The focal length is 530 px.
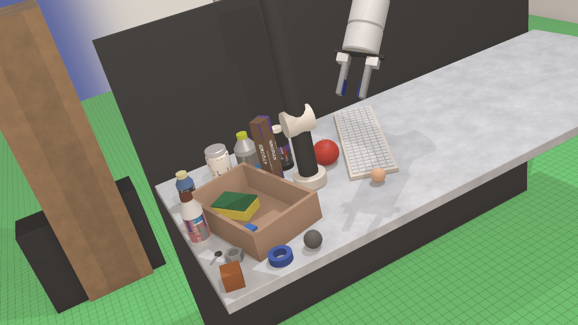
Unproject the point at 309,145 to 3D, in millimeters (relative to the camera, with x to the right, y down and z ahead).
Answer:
(53, -44, 1361)

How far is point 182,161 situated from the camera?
1.670 meters

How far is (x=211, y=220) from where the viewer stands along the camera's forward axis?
1.292 metres

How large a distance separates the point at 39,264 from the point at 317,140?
4.784ft

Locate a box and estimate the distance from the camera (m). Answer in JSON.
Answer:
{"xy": [266, 145], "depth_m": 1.402}

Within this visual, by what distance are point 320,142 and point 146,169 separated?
21.84 inches

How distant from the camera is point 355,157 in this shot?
1.474 metres

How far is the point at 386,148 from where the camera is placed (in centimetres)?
148.2

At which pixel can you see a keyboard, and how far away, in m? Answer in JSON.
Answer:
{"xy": [364, 142], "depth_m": 1.546}

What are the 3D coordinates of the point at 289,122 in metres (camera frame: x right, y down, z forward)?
(0.001, -0.100, 1.310)

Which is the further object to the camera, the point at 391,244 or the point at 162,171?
the point at 391,244

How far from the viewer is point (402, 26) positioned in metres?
1.867

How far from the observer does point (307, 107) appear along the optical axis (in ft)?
4.368

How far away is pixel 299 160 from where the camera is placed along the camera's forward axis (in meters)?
1.382

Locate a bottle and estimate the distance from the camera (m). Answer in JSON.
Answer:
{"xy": [194, 220], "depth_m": 1.248}

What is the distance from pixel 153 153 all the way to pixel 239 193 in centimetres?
38.2

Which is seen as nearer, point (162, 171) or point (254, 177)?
point (254, 177)

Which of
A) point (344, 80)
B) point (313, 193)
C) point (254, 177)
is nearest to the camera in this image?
point (344, 80)

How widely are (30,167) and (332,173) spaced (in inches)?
53.20

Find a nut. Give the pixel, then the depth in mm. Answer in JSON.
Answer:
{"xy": [234, 255], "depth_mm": 1224}

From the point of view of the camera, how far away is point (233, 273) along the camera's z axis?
3.624 ft
